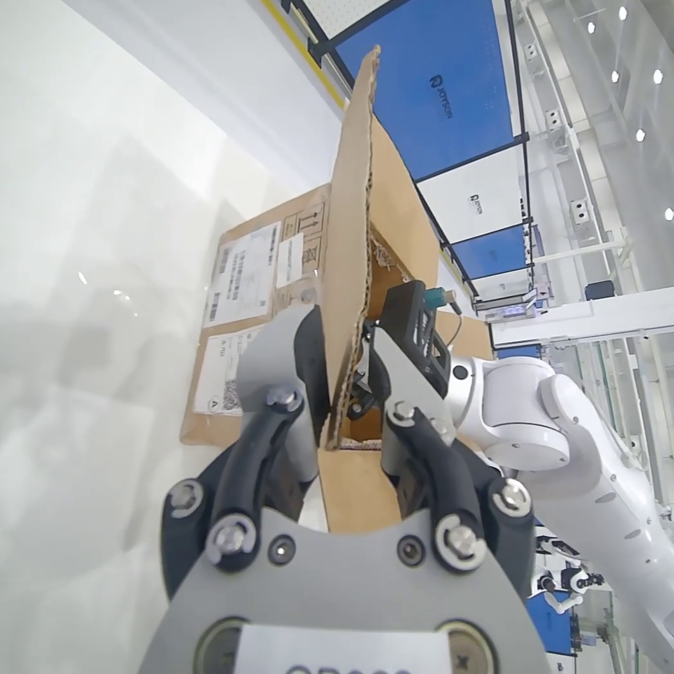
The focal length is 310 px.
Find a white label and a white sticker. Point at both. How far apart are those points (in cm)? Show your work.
White label: at (215, 396), depth ~ 28.0 cm
White sticker: at (240, 287), depth ~ 30.4 cm
Gap across the image ~ 10.5 cm
Depth gap = 30.4 - 28.0 = 2.4 cm
Distance = sqrt(gap across the image**2 + depth gap**2) = sqrt(10.5**2 + 2.4**2) = 10.8 cm
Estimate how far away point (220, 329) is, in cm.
30.2
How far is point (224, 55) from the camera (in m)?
1.23
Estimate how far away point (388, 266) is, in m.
0.41
